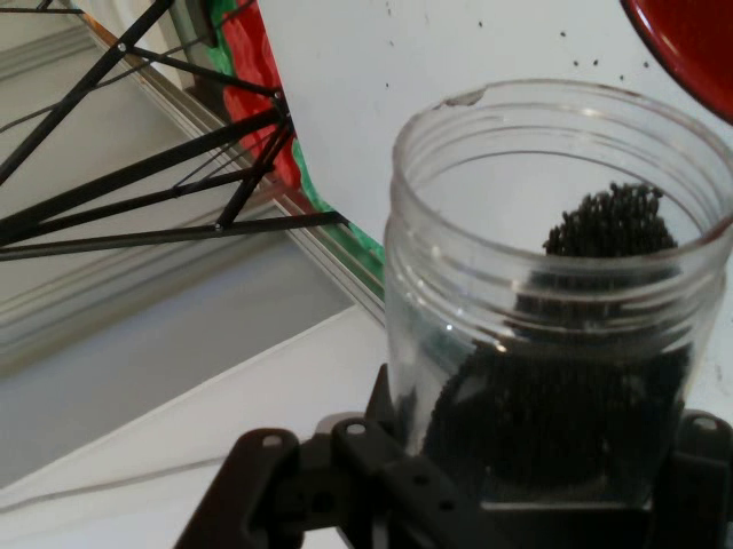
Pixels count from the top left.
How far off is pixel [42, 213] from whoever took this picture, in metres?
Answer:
About 0.808 metres
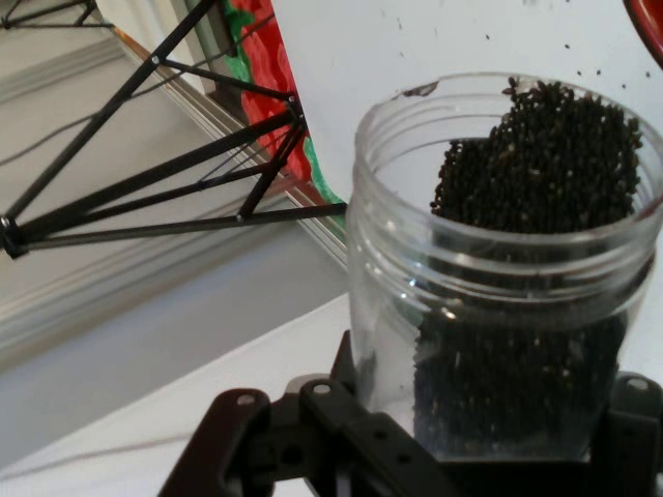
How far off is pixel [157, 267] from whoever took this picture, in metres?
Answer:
About 1.058 metres
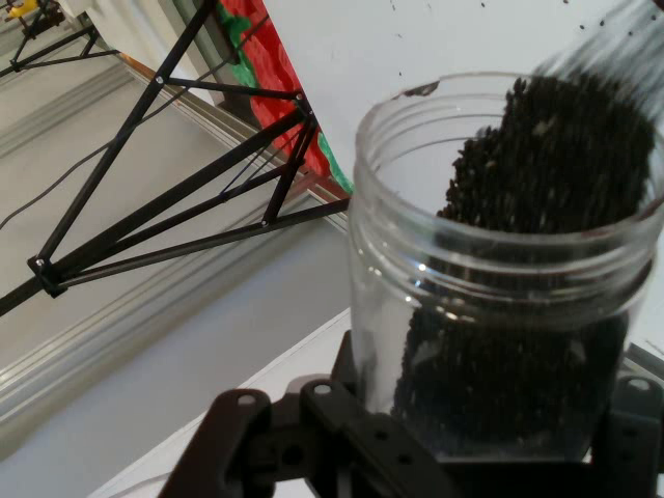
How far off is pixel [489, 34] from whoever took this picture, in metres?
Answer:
About 0.396 metres
